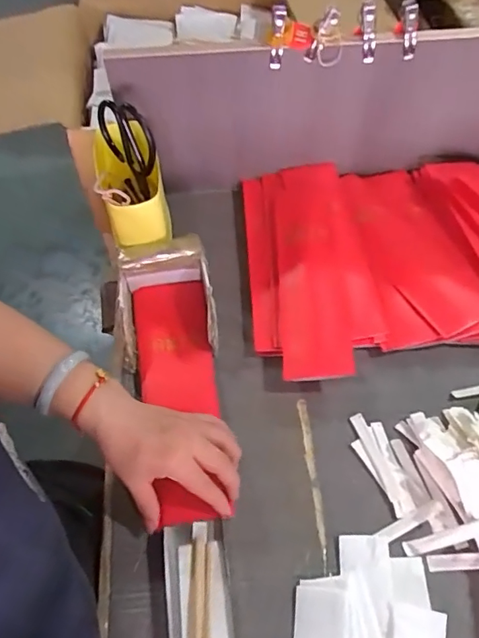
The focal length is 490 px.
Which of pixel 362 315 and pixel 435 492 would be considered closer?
pixel 435 492

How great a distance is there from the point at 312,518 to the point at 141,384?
225 millimetres

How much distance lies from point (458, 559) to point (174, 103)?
581mm

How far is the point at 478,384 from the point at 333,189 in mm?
308

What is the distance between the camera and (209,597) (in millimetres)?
419

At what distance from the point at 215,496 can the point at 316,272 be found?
11.46 inches

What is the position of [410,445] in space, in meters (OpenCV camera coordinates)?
(0.175, 0.130, 0.495)

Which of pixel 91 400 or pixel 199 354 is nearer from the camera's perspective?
pixel 91 400

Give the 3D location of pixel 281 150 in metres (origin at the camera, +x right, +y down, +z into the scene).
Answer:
(0.057, -0.231, 0.673)

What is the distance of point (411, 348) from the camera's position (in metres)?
0.56

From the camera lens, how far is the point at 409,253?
1.968ft

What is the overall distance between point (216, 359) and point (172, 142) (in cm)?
30.0

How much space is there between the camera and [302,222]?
24.97 inches

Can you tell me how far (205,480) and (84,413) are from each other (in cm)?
12.2

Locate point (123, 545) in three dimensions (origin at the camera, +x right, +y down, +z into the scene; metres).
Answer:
(-0.109, 0.213, 0.455)

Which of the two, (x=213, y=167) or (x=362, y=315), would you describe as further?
(x=213, y=167)

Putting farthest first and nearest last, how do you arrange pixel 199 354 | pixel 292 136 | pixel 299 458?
pixel 292 136
pixel 199 354
pixel 299 458

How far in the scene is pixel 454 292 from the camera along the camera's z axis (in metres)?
0.57

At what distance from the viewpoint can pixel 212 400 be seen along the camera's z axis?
1.669 feet

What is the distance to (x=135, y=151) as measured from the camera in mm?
587

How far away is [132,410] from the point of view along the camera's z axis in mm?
432

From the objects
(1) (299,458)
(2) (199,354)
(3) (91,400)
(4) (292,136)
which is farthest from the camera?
(4) (292,136)

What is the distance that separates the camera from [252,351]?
0.57m
